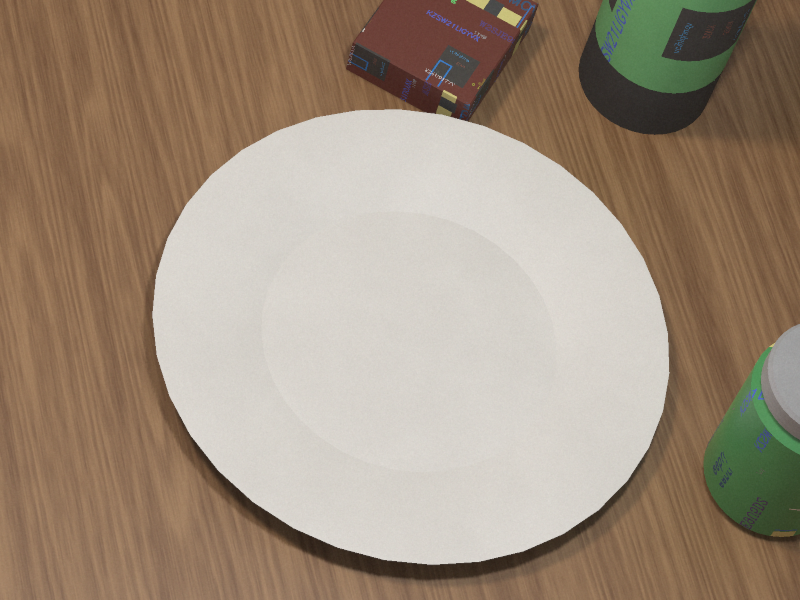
pixel (x=190, y=203) distance from lens: 1.27 m.
measured distance the plate at (x=411, y=336) to the box at (x=440, y=50): 0.17 m.
the plate at (x=411, y=336) depth from viewpoint: 1.27 m.
depth at pixel (x=71, y=480): 1.20 m.
range pixel (x=71, y=480) to pixel (x=382, y=235): 0.22 m.
distance camera to the box at (x=440, y=50): 1.34 m.
